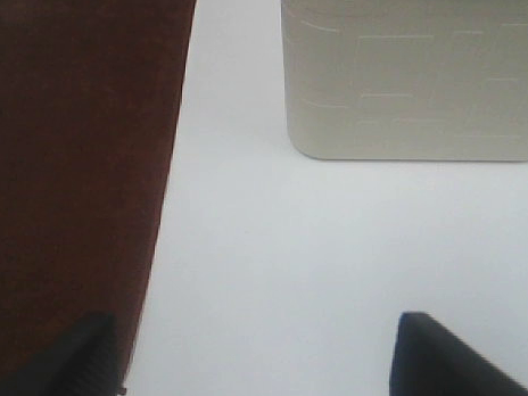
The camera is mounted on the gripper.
I'm aiming for the towel @ (26, 157): left or right from here?
A. left
B. right
Answer: A. left
Determine if the end effector, advanced 690 millimetres along its pointing direction, would still be short of the towel @ (26, 157).
A. Yes
B. No
Answer: B. No
